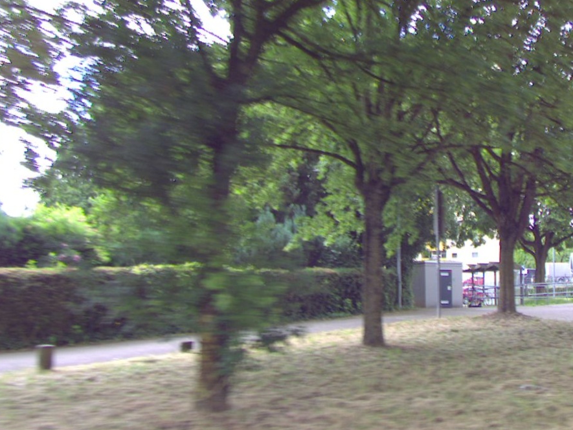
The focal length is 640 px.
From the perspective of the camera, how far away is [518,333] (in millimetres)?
10996

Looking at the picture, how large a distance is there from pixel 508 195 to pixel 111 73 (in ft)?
41.3

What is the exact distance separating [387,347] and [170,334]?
4.63 meters

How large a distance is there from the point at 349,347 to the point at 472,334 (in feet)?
8.81

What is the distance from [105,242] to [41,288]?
8.56 m

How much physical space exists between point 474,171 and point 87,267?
13333 mm

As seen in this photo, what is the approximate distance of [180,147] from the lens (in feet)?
16.9

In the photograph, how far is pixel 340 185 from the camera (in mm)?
12764

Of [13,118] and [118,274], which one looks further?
[13,118]

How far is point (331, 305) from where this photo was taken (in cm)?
1915

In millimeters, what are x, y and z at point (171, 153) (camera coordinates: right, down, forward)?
(-882, -449, 5067)

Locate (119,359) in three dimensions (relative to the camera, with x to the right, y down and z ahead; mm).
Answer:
(-2478, 2085, 9734)

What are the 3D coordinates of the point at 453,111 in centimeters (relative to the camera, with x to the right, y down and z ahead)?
(160, -95, 608)

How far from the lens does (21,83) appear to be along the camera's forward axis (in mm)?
8228

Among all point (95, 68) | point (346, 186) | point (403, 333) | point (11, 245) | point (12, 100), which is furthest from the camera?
point (11, 245)

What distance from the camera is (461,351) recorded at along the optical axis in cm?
872

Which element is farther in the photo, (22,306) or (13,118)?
(22,306)

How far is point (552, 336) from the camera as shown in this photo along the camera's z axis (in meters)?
10.4

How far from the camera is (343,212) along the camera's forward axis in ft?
41.7

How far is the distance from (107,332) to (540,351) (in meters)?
8.90

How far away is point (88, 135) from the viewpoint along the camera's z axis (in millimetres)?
4285

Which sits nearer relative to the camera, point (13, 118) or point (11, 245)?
point (13, 118)

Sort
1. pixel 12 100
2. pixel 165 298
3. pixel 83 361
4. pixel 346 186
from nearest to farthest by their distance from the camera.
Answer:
pixel 165 298 → pixel 12 100 → pixel 83 361 → pixel 346 186
